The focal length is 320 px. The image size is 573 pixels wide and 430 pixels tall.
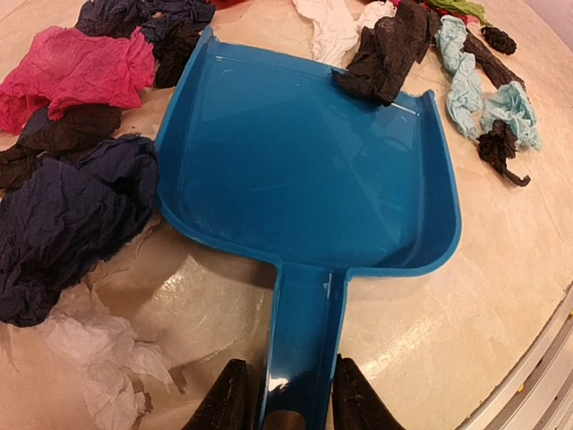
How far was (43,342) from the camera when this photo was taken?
85 millimetres

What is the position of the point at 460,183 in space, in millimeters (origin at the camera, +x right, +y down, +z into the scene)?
(89, -17, 145)

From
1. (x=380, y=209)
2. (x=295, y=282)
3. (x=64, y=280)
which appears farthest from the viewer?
(x=380, y=209)

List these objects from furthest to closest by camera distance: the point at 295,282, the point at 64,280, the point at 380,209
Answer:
the point at 380,209
the point at 295,282
the point at 64,280

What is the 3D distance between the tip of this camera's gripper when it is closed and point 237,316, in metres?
0.026

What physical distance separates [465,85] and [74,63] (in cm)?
20.7

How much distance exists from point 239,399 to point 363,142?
4.48 inches

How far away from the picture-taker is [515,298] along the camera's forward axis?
12.7 cm

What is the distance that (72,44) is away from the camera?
0.330 feet

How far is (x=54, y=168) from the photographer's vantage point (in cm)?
7.7

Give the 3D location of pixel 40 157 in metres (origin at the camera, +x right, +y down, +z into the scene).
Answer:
(-0.089, -0.021, 0.089)

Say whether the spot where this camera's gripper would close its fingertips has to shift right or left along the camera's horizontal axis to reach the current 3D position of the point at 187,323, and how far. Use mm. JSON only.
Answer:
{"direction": "left", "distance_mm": 35}

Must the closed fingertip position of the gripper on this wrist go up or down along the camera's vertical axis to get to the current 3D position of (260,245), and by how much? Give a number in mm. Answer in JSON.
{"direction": "up", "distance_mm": 40}

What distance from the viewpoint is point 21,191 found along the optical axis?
0.248ft

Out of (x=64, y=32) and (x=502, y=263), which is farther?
(x=502, y=263)

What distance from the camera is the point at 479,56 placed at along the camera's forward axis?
0.634 feet

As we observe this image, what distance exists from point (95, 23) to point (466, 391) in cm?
23.4

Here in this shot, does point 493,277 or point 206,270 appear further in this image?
point 493,277

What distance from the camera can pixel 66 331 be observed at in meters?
0.067

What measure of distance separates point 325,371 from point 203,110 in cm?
11.0

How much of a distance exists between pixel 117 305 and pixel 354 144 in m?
0.116

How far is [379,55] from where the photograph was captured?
14.0 cm

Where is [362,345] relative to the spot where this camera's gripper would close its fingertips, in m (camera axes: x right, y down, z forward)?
(0.026, -0.003, 0.013)

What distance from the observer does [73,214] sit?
7.0 centimetres

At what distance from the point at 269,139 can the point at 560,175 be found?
0.218 metres

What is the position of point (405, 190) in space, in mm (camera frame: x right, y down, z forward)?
(52, -11, 133)
